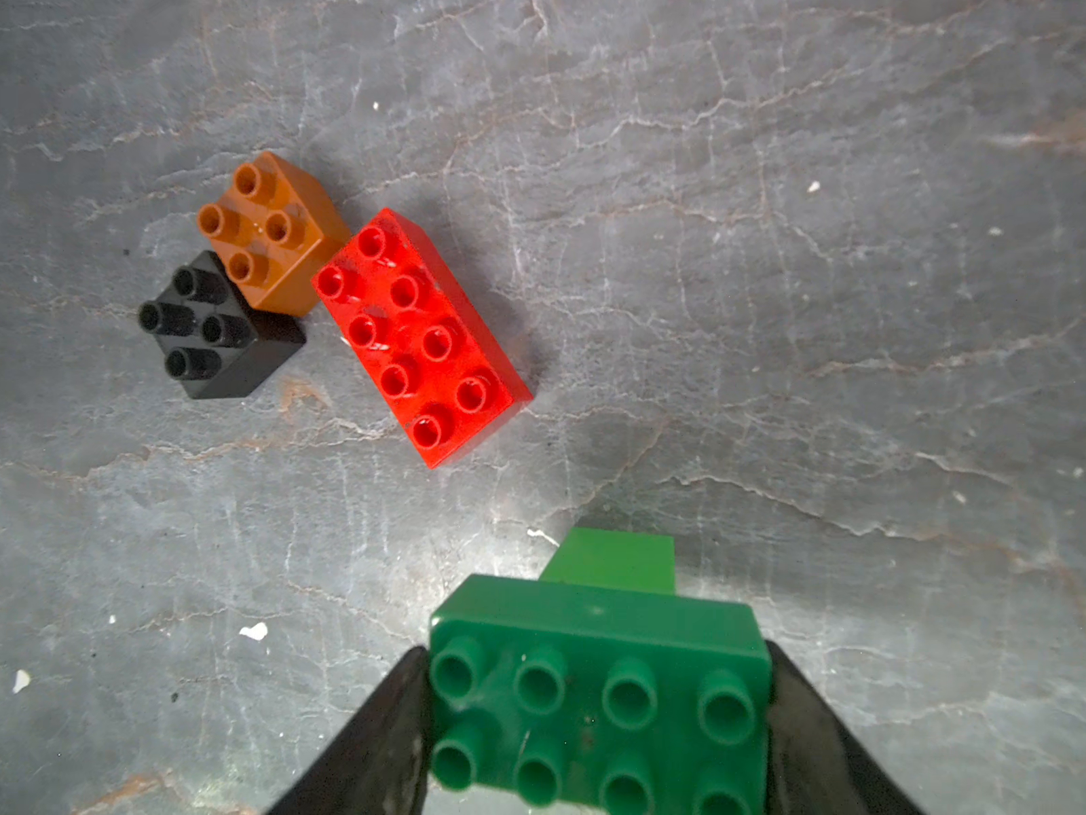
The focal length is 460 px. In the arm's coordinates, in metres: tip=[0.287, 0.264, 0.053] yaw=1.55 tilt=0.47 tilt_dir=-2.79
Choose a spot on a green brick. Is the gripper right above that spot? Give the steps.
Green brick: pixel (539, 649)
Going straight down, the gripper lands at: (594, 666)
Error right in the picture ≈ -0.007 m
Error up in the picture ≈ 0.010 m
Picture right, in the arm's axes = (cos(yaw), sin(yaw)) = (cos(1.55), sin(1.55)) = (0.021, 1.000)
Picture up, in the arm's axes = (-sin(yaw), cos(yaw)) = (-1.000, 0.021)
Move = error right × picture right + error up × picture up = -0.007 × (0.021, 1.000) + 0.010 × (-1.000, 0.021) = (-0.010, -0.007) m
Target = tip + move = (0.287, 0.264) + (-0.010, -0.007) = (0.277, 0.257) m
Length of the move = √((-0.010)² + (-0.007)²) = 0.012 m
Lined up (within 0.02 m)? 0.012 < 0.02, so yes
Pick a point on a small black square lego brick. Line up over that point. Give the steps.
Small black square lego brick: pixel (227, 343)
Going straight down, the gripper lands at: (594, 666)
Error right in the picture ≈ -0.117 m
Error up in the picture ≈ 0.066 m
Picture right, in the arm's axes = (cos(yaw), sin(yaw)) = (cos(1.55), sin(1.55)) = (0.021, 1.000)
Picture up, in the arm's axes = (-sin(yaw), cos(yaw)) = (-1.000, 0.021)
Move = error right × picture right + error up × picture up = -0.117 × (0.021, 1.000) + 0.066 × (-1.000, 0.021) = (-0.068, -0.116) m
Target = tip + move = (0.287, 0.264) + (-0.068, -0.116) = (0.219, 0.148) m
Length of the move = √((-0.068)² + (-0.116)²) = 0.134 m
Lined up already (within 0.02 m)? 0.134 ≥ 0.02, so no
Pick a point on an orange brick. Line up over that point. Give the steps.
Orange brick: pixel (272, 227)
Going straight down, the gripper lands at: (594, 666)
Error right in the picture ≈ -0.100 m
Error up in the picture ≈ 0.096 m
Picture right, in the arm's axes = (cos(yaw), sin(yaw)) = (cos(1.55), sin(1.55)) = (0.021, 1.000)
Picture up, in the arm's axes = (-sin(yaw), cos(yaw)) = (-1.000, 0.021)
Move = error right × picture right + error up × picture up = -0.100 × (0.021, 1.000) + 0.096 × (-1.000, 0.021) = (-0.098, -0.098) m
Target = tip + move = (0.287, 0.264) + (-0.098, -0.098) = (0.189, 0.166) m
Length of the move = √((-0.098)² + (-0.098)²) = 0.139 m
Lined up already (within 0.02 m)? 0.139 ≥ 0.02, so no
